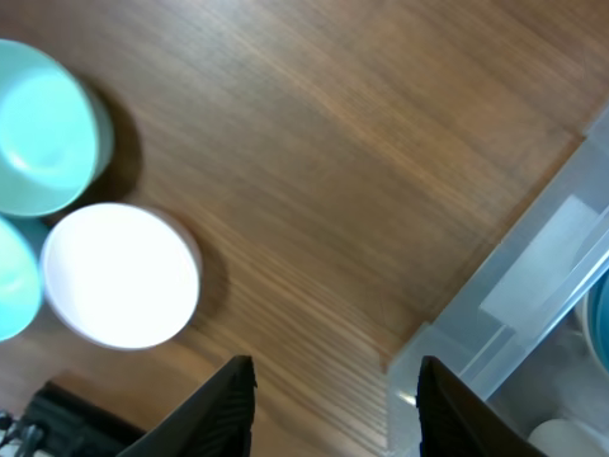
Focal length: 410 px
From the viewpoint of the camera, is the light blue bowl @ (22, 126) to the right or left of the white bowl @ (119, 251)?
left

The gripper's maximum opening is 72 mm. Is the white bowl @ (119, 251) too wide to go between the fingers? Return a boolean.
true

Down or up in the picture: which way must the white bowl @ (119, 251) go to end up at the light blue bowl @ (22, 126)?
up

